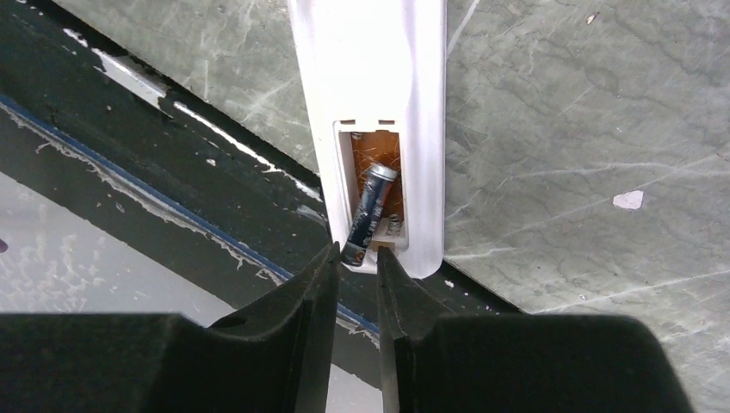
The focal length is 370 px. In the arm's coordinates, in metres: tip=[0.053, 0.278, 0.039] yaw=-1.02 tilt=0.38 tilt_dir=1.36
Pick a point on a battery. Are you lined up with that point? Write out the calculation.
Battery: pixel (381, 175)
Going straight down, the gripper lands at: (357, 251)
Gap right in the image: about 0.008 m
Gap up in the image: about 0.032 m
Image right, in the arm's axes = (cos(yaw), sin(yaw)) = (cos(-1.02), sin(-1.02)) = (0.523, -0.852)
Image up, in the arm's axes = (-sin(yaw), cos(yaw)) = (0.852, 0.523)
Move = gap right * image right + gap up * image up = 0.008 * (0.523, -0.852) + 0.032 * (0.852, 0.523) = (0.031, 0.010) m
Goal = tip + move = (0.053, 0.278) + (0.031, 0.010) = (0.084, 0.288) m
Distance to move = sqrt(0.031^2 + 0.010^2) = 0.033 m
Lined up (within 0.02 m)? 0.033 >= 0.02, so no
